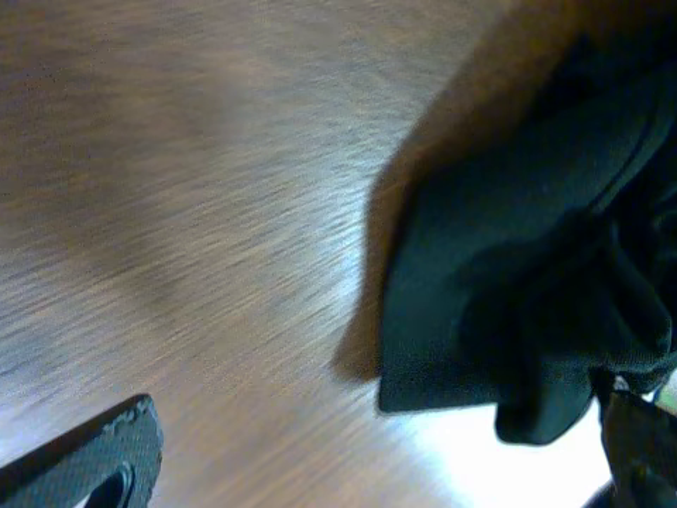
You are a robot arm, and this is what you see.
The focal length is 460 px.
Input: the 3d offset from hand to the black garment at (624,220) in hand frame
(Unit: mm) Just the number. Use signs: + is right and up and forward.
Output: [78, 17, 66]
